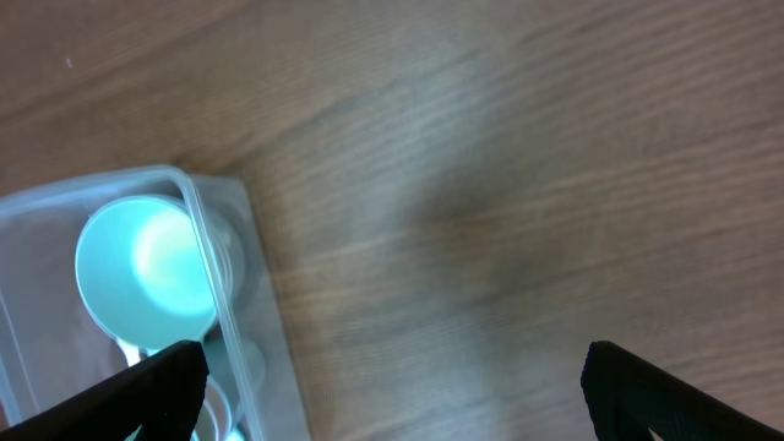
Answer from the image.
How far does the hand need to go straight ahead to be even with the container seen at (53, 336)?
A. 8 in
B. 5 in
A
In the photo, does the container seen at (53, 336) appear to the left of the hand?
A. Yes
B. No
A
